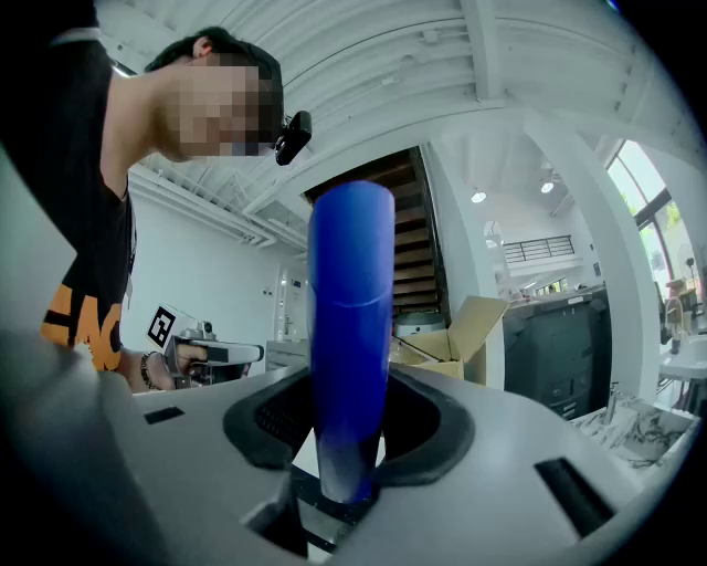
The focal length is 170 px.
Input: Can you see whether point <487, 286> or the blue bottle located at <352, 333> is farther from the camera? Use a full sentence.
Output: Seen from the camera, of point <487, 286> and the blue bottle located at <352, 333> the further one is point <487, 286>.
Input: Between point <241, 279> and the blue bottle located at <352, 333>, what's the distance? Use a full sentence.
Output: The Euclidean distance from point <241, 279> to the blue bottle located at <352, 333> measures 2.81 meters.
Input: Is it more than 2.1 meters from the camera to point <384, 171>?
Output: No.
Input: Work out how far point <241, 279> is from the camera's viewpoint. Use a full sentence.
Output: The image puts point <241, 279> at a depth of 2.28 meters.
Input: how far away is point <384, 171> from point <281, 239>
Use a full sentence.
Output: In the real scene, point <281, 239> and point <384, 171> are separated by 2.04 meters, point to point.
